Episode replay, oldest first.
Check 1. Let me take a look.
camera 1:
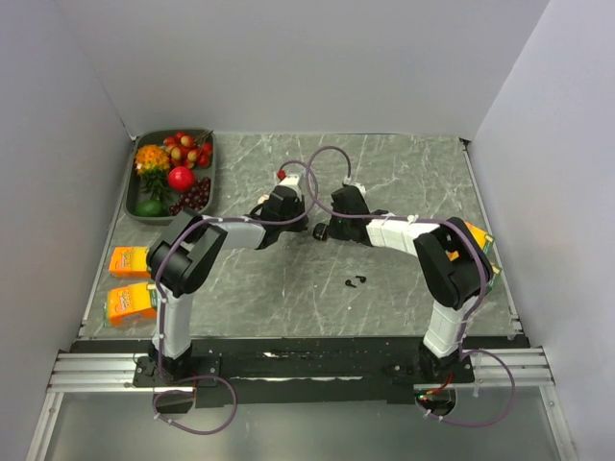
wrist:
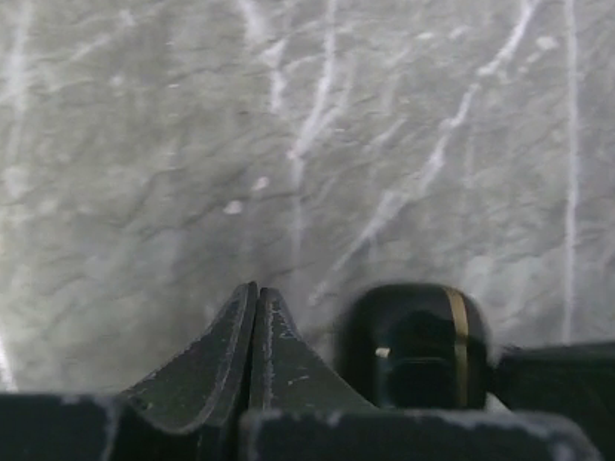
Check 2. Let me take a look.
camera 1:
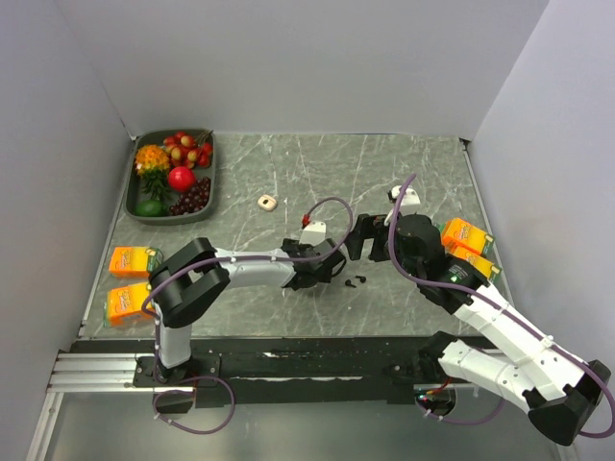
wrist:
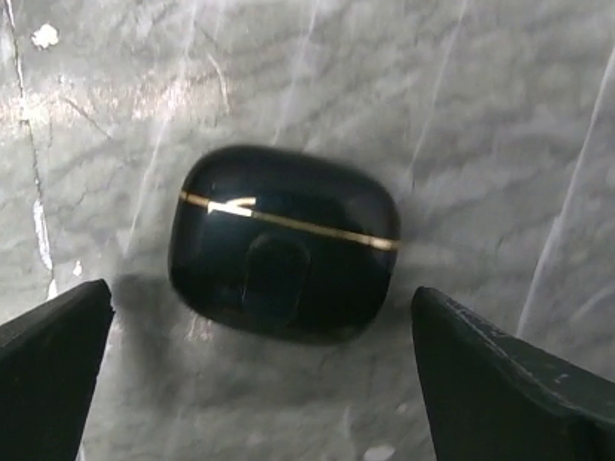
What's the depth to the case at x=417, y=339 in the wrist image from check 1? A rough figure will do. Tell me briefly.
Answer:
Its depth is about 6 inches.
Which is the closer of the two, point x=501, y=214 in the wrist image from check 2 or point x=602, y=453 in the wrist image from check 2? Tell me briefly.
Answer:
Looks like point x=602, y=453 in the wrist image from check 2.
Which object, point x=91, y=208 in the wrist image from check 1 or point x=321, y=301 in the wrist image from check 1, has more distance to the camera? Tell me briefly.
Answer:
The more distant is point x=321, y=301 in the wrist image from check 1.
